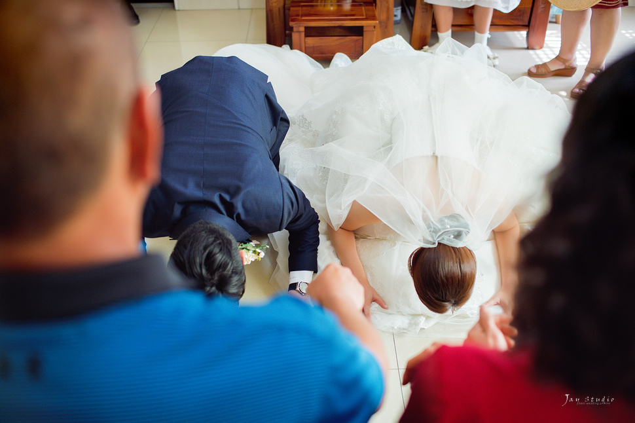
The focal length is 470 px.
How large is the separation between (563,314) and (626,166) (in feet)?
0.49

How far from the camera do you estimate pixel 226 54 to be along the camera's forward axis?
251 cm

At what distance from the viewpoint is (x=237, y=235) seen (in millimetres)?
1390

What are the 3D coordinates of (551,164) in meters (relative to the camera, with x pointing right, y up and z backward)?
(0.86, 0.17, -1.74)

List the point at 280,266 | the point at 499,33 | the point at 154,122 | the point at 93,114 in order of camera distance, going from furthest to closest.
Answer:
the point at 499,33 > the point at 280,266 > the point at 154,122 > the point at 93,114

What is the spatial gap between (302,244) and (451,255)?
0.54 metres

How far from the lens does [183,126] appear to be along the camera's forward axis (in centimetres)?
146

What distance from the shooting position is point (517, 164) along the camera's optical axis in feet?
5.71

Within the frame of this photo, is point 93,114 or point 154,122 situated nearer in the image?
point 93,114

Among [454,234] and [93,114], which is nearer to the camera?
[93,114]

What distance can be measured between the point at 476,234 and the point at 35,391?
51.8 inches

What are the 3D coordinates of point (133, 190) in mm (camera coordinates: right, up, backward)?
(-178, 21, -456)

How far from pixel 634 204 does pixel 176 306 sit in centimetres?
42

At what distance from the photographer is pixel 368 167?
1610mm

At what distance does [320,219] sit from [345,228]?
0.17 m

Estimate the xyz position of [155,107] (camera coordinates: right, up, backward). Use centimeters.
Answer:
(-18, 12, -53)

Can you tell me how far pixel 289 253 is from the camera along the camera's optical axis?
1734 mm

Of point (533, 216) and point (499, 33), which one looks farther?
point (499, 33)

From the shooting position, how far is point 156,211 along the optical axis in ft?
4.39

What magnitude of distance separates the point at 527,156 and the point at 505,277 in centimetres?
47

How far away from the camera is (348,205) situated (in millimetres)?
1584

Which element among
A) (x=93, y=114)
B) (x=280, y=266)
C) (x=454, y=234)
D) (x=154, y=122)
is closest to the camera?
(x=93, y=114)

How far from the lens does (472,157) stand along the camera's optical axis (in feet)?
5.37
